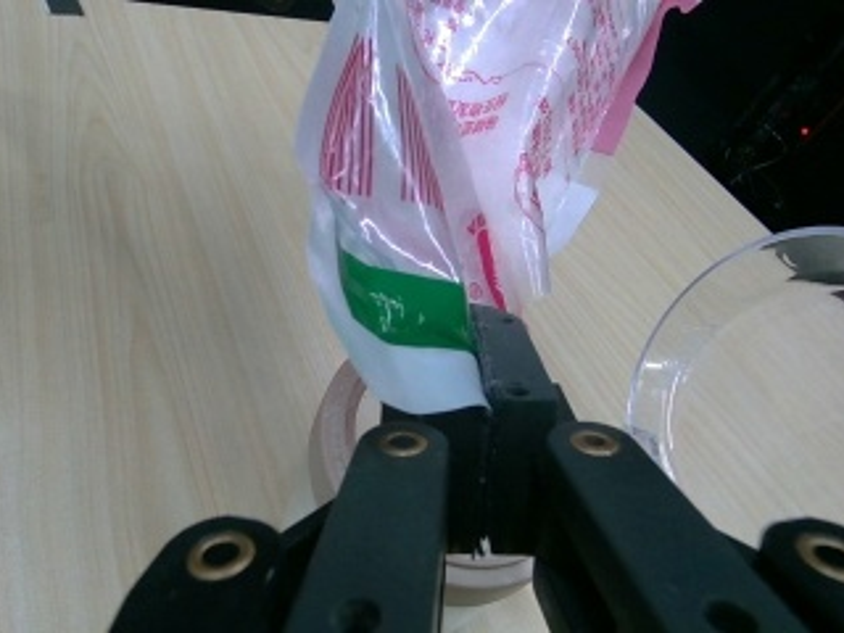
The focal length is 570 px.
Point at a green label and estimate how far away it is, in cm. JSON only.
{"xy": [402, 307], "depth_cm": 10.1}
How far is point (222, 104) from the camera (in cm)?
38.7
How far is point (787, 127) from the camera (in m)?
1.760
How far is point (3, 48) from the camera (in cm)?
35.7
